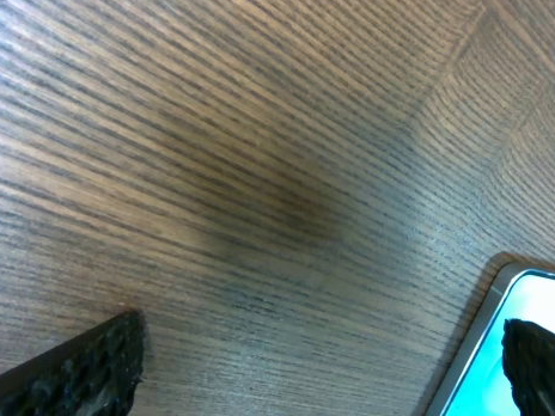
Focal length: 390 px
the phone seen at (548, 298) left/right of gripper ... right
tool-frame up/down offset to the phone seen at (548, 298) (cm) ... 3 down
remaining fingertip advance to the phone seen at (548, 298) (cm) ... 5
